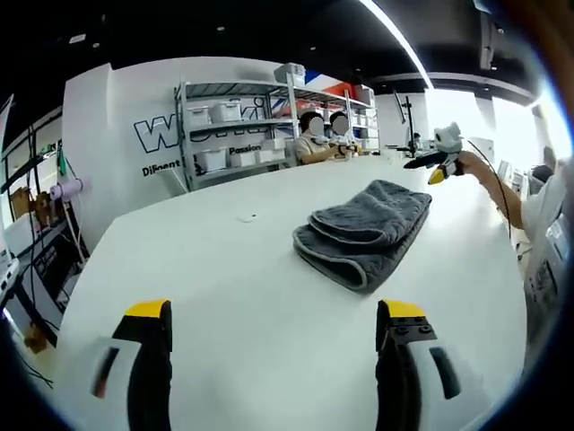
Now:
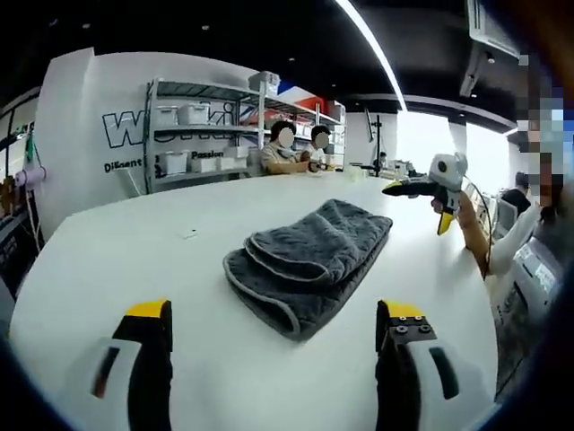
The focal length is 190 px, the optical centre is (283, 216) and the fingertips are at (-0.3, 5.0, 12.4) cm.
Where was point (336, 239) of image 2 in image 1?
[386, 212]
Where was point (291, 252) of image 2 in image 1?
[350, 224]
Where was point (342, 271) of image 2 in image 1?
[395, 235]
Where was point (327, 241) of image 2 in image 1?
[378, 213]
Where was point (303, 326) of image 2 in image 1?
[369, 279]
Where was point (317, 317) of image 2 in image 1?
[379, 271]
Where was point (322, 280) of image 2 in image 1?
[381, 241]
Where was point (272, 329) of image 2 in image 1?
[340, 285]
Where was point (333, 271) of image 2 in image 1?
[388, 234]
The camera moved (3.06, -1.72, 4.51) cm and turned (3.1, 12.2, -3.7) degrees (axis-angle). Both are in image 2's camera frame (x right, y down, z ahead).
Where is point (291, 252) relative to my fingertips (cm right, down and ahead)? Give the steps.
Same point in image 1: (350, 224)
Lens distortion: too large to triangulate
Depth ≈ 26.8 cm
Right of the camera = (x - centre x) × depth / focal length = (291 - 283) × 26.8 / 190 = 1.1 cm
Down from the camera = (y - centre y) × depth / focal length = (252 - 216) × 26.8 / 190 = 5.1 cm
Offset = (right, down, depth) - fingertips = (1.1, 5.1, 26.8) - (-0.3, 5.0, 12.4) = (1.4, 0.1, 14.4) cm
Between the fingers? no
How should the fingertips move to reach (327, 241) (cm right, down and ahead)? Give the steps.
Same point in image 1: (378, 213)
Lens distortion: small
Without the rotation = (378, 213) rotated by (-3.1, -12.2, 3.7) degrees = (331, 228)
Disparity in y = 228 - 241 = -13 px
Pixels from centre = 228 - 216 = 12 px
Depth = (focal length × move down - pixels from centre × move ahead) / disparity = (190 × (-1.72) - 12 × 4.51) / (-13) = (-326.8 - 54.12) / (-13) = -380.92 / (-13) = 29.3 cm
Right of the camera ≈ 7.0 cm
Down from the camera ≈ 3.9 cm
Offset = (right, down, depth) - fingertips = (7.0, 3.9, 29.3) - (-0.3, 5.0, 12.4) = (7.3, -1.1, 16.9) cm
Between the fingers? no
